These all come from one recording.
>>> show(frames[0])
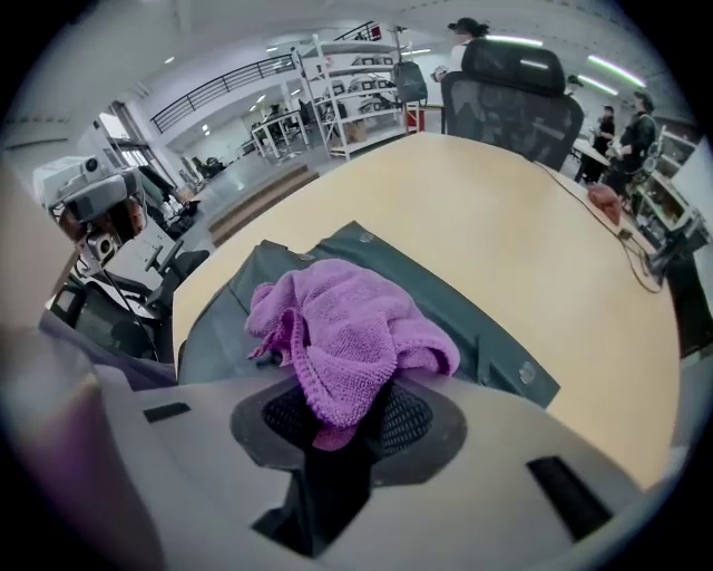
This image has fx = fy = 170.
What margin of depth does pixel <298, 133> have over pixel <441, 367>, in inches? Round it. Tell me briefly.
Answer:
by 139 inches
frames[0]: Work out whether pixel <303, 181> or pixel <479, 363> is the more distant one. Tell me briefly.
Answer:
pixel <303, 181>
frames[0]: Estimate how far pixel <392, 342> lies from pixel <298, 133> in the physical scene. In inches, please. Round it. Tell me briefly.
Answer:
About 220 inches, straight-line.
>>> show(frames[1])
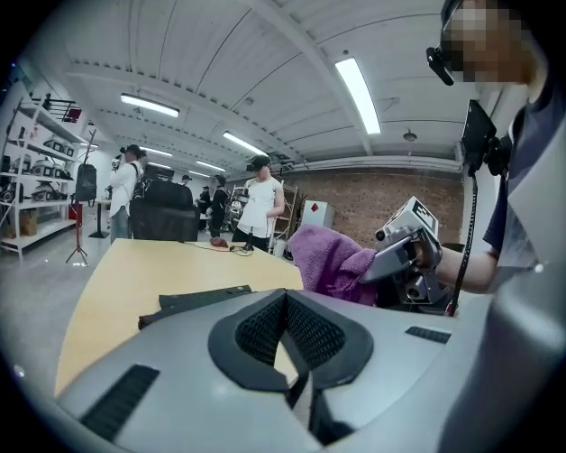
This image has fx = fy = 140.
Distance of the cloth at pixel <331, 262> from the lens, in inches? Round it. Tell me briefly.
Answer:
6 inches, roughly.
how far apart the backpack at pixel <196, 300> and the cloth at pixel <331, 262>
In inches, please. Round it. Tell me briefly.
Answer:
Estimated: 16 inches.
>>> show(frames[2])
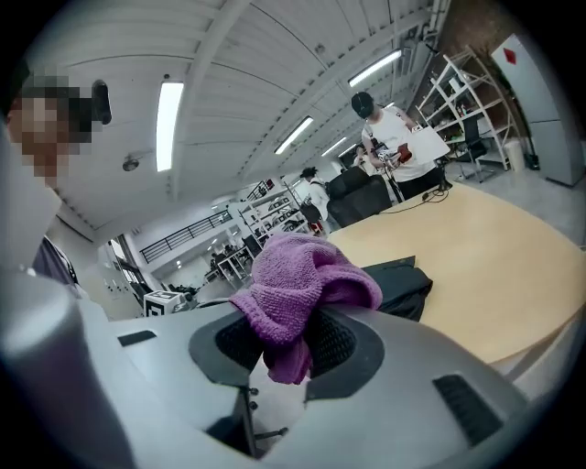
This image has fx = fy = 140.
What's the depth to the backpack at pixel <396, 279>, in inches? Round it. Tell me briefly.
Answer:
Approximately 12 inches.
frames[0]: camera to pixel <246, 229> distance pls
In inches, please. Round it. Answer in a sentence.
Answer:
It's 14 inches away.
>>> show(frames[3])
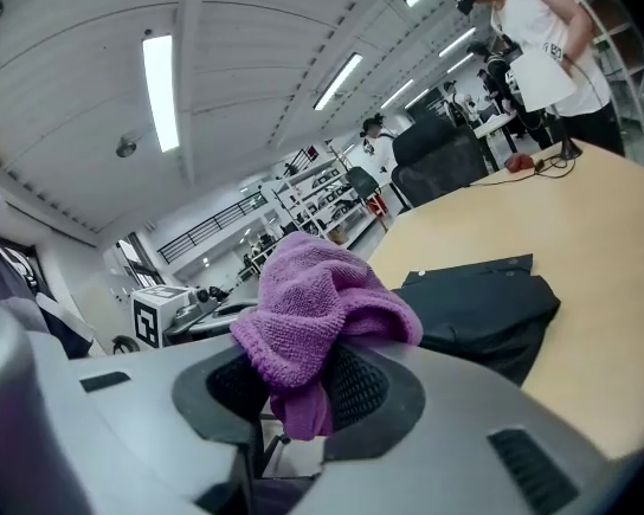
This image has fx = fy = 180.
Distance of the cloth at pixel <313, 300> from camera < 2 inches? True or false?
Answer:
false
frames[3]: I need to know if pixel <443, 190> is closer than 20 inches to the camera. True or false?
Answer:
false
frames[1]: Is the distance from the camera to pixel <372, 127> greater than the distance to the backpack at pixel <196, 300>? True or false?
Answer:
true
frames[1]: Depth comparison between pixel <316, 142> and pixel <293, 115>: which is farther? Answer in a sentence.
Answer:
Pixel <316, 142> is further.
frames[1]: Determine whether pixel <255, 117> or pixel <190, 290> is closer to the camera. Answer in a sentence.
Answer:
Pixel <190, 290> is nearer the lens.
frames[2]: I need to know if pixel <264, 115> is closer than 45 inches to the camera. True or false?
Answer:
false
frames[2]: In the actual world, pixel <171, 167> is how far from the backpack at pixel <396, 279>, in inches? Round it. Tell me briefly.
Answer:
Roughly 98 inches.
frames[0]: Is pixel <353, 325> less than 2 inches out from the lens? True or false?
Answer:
false
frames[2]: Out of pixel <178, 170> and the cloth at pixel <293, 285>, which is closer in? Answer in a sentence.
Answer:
The nearer one is the cloth at pixel <293, 285>.
